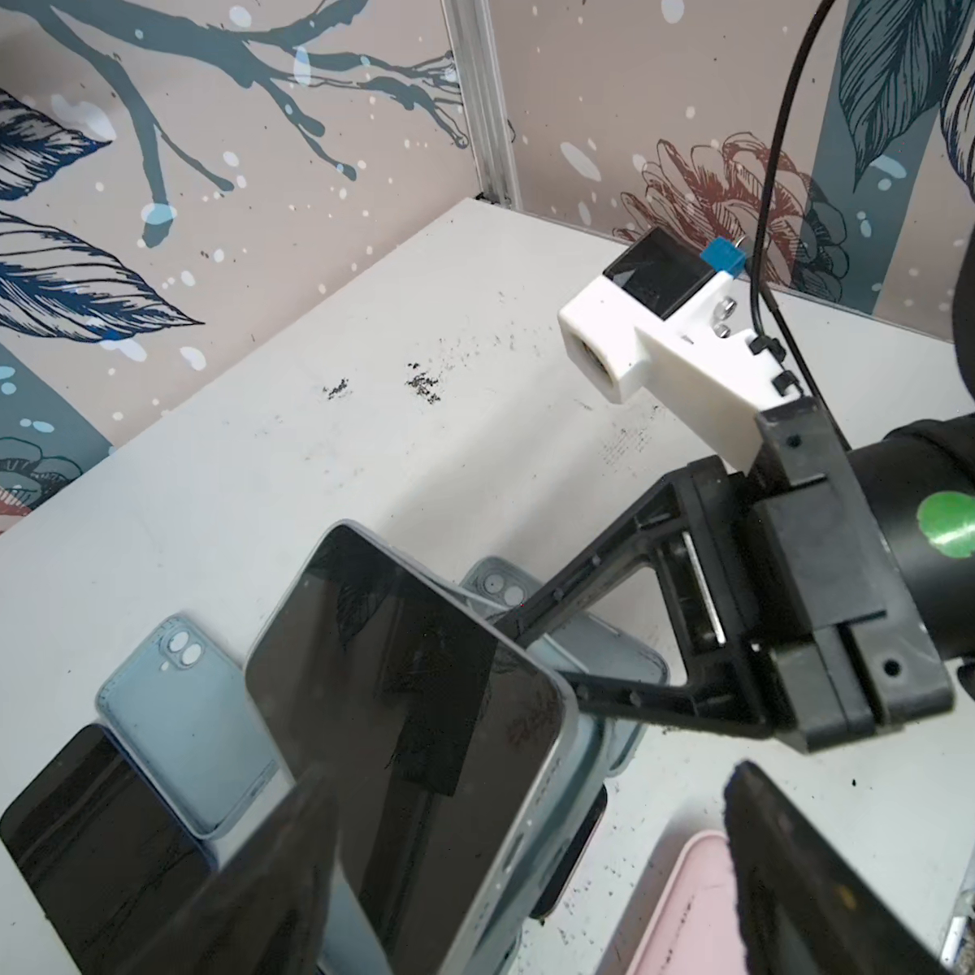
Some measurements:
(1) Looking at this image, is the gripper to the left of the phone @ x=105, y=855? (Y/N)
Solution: N
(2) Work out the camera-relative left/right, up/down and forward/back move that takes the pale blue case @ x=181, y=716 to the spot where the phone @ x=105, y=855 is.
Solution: 13 millimetres left, 56 millimetres down and 51 millimetres back
